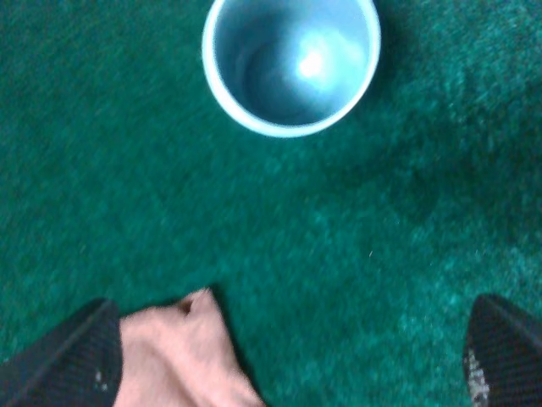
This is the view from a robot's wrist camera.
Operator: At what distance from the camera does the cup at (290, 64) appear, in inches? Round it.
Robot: 13 in
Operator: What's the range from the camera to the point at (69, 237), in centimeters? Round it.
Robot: 33 cm
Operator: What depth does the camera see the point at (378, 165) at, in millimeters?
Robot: 329 mm
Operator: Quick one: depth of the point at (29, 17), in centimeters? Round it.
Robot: 33 cm
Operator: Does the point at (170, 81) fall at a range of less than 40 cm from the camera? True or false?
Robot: true
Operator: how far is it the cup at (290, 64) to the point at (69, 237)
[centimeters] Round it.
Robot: 18 cm
